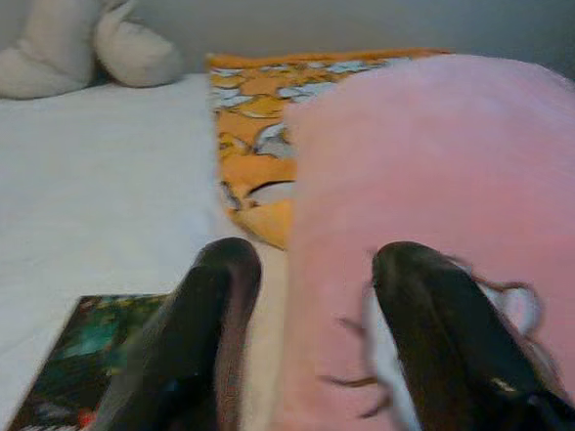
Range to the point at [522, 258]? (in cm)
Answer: 16.9cm
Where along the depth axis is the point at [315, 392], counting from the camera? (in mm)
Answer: 176mm
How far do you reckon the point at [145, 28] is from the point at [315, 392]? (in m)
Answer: 1.115m
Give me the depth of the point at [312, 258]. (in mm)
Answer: 225mm
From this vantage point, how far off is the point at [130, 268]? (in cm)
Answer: 38.8cm
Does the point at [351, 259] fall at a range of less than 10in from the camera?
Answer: yes
